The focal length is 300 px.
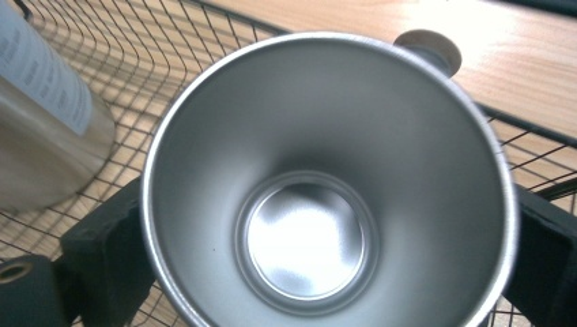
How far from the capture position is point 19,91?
0.13 metres

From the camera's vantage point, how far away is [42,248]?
0.17 meters

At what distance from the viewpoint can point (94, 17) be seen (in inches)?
9.38

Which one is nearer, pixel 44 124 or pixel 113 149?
pixel 44 124

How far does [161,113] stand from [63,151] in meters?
0.06

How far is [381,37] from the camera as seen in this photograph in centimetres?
22.5

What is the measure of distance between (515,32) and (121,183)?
0.30m

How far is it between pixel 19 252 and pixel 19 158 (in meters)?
0.06

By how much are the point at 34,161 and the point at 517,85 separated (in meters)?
0.30

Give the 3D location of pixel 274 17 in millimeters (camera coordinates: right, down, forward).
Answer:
(-11, -117, 236)

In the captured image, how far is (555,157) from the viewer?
180 mm

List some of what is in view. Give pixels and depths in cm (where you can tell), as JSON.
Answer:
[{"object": "cup", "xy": [327, 239]}, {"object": "round tan knob", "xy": [429, 47], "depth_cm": 22.2}]

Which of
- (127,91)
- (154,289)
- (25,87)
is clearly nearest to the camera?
(25,87)

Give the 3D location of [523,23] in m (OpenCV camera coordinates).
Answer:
(0.182, -0.108, 0.227)

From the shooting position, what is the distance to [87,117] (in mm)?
164

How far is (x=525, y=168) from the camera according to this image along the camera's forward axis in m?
0.18

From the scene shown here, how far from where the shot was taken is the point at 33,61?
0.425 feet

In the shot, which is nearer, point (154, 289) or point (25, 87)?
point (25, 87)
